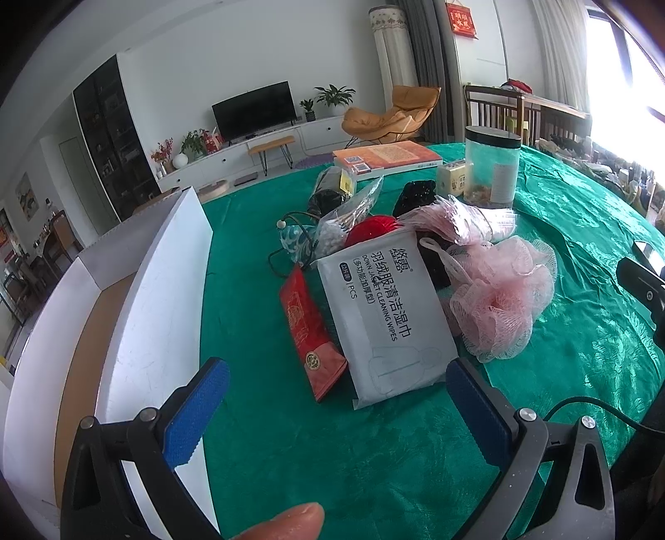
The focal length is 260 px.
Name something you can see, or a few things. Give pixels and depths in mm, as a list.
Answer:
- white box (162, 283): 202 mm
- green tablecloth (258, 258): 331 mm

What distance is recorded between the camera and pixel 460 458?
0.12 m

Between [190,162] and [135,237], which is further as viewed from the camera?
[190,162]

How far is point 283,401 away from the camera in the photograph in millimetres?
182

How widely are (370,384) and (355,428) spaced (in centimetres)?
3.5

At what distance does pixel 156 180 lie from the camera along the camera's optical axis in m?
2.30

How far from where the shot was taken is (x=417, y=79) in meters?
2.04

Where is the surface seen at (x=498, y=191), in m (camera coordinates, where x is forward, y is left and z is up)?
(0.292, -0.228, 0.132)

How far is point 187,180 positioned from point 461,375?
3.17 meters

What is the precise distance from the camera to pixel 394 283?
0.18 metres

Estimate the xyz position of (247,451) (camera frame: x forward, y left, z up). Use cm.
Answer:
(15.4, 6.6, -12.5)

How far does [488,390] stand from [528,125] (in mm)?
2671

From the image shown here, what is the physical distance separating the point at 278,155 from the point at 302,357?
2789 millimetres

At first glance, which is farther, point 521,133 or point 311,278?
point 521,133

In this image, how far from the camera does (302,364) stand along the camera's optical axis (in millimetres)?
203

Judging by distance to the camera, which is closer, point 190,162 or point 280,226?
point 280,226

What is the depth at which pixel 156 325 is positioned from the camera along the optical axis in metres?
0.17

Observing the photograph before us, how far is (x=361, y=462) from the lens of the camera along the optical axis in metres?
0.14
